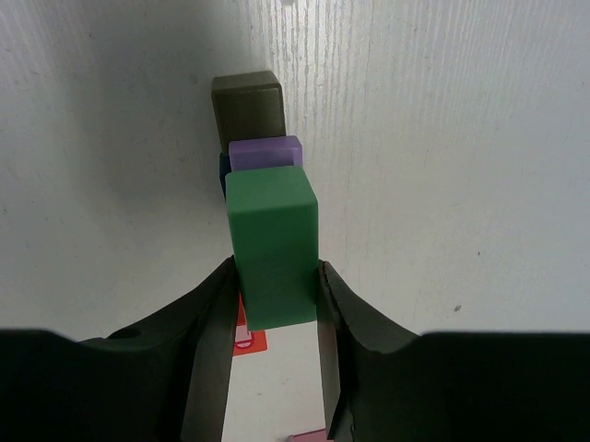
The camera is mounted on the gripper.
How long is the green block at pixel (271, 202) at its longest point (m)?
0.065 meters or so.
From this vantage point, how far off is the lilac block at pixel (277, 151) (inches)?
5.8 inches from the camera.
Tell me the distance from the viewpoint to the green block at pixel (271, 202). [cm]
Maybe 12.2 centimeters.
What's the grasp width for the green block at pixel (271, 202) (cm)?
Something like 3.0 centimeters.
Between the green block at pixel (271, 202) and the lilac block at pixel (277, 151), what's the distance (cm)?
Around 3.4 centimeters, point to point.
